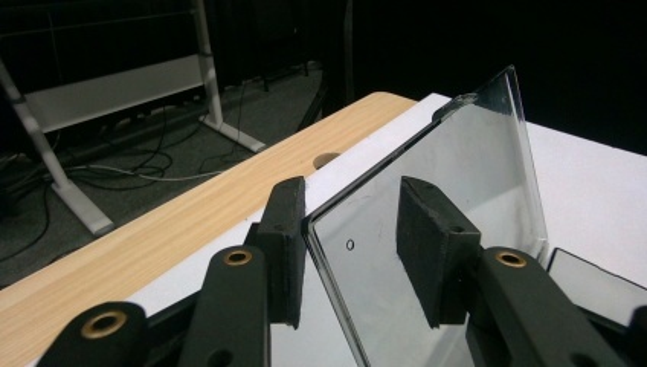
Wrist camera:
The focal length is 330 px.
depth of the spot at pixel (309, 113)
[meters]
In this image, the depth of the spot at pixel (309, 113) is roughly 1.581 m.
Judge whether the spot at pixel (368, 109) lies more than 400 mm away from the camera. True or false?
True.
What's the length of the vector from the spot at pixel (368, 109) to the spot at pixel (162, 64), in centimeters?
The real-world distance between the spot at pixel (368, 109) and the spot at pixel (162, 64) is approximately 128.3 cm.
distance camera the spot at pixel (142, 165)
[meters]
Along the camera's viewing axis, the spot at pixel (142, 165) is 1.511 m out.
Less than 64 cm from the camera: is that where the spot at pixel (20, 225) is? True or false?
False.
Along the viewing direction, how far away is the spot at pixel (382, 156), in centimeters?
Seen from the camera, the spot at pixel (382, 156) lies at a depth of 39.1 cm.
